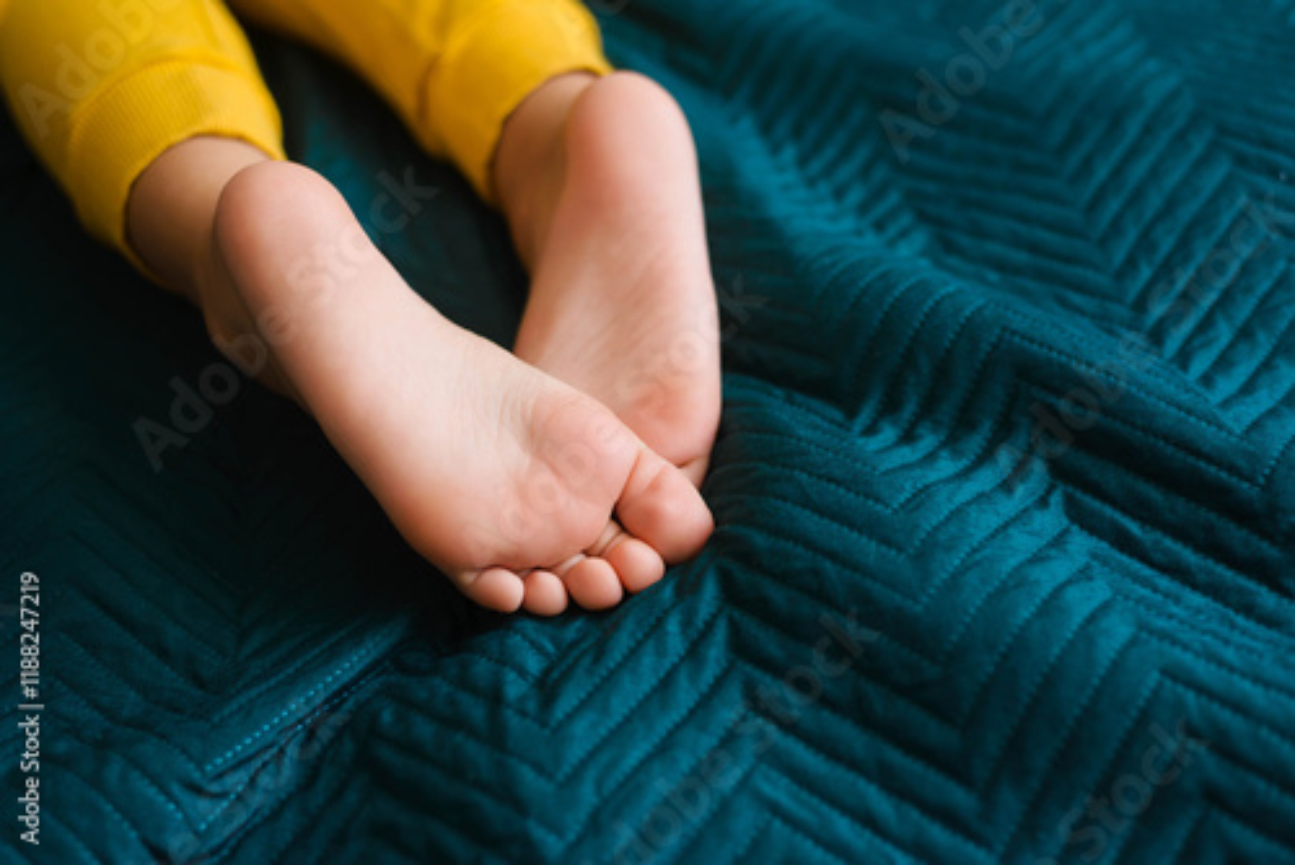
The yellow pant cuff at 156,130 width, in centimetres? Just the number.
6.3
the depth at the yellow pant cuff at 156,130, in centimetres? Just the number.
53.0
